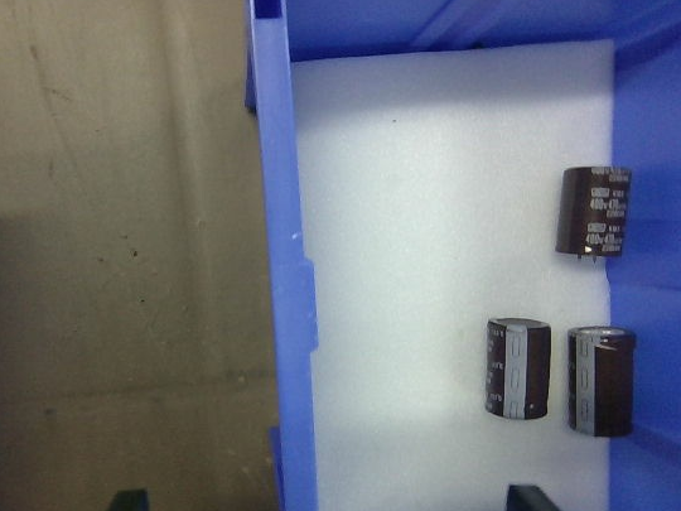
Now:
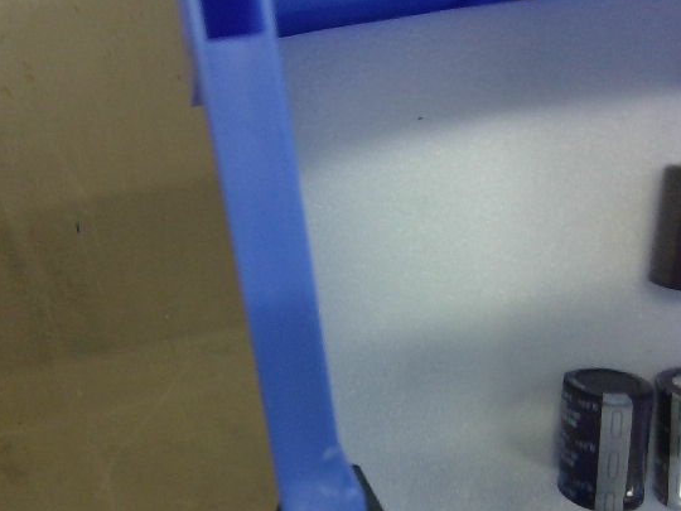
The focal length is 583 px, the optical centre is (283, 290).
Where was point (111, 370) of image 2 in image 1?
out of view
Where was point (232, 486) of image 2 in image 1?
out of view
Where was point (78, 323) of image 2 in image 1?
out of view
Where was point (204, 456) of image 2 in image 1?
out of view
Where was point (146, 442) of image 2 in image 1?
out of view
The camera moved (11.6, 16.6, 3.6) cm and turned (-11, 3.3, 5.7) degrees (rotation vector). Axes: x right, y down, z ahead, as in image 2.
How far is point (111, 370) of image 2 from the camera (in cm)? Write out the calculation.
Match in image 1: out of view, so can't triangulate
Depth ≈ 36.1 cm
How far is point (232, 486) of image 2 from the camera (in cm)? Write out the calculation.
Match in image 1: out of view, so can't triangulate
Depth ≈ 39.9 cm
